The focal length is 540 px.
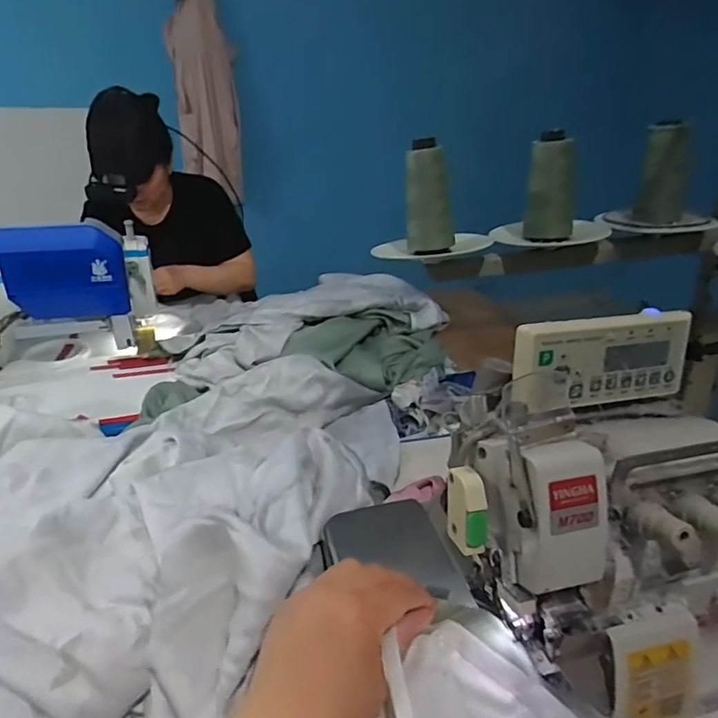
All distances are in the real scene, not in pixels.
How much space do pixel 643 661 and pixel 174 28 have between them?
261.7cm

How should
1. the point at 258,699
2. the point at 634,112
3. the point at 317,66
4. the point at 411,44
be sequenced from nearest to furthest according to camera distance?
1. the point at 258,699
2. the point at 634,112
3. the point at 411,44
4. the point at 317,66

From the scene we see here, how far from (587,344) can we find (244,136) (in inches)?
94.42

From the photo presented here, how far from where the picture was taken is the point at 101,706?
1.269 feet

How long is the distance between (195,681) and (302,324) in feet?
2.457

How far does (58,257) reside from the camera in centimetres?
90.1

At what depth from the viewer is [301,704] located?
0.939 feet

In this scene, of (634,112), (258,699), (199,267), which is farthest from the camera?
(199,267)

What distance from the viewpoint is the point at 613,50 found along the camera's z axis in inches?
40.41

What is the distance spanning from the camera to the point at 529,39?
1.317 metres

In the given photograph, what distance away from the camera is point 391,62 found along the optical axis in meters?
1.811

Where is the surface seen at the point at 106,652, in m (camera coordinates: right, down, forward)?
(-0.186, 0.216, 0.399)

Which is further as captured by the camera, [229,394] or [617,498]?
[229,394]

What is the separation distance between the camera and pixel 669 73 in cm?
82.2

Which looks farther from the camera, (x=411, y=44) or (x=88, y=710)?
(x=411, y=44)

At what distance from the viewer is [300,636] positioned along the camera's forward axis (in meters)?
0.301

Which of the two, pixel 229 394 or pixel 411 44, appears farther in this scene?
pixel 411 44

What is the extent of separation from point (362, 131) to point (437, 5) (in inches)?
21.39

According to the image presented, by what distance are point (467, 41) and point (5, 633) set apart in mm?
1660

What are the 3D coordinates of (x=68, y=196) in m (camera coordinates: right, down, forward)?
(-0.786, -0.440, 1.469)

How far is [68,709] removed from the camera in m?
0.374

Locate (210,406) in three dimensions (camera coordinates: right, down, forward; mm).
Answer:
(-215, 69, 785)

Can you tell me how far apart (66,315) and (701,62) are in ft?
3.462
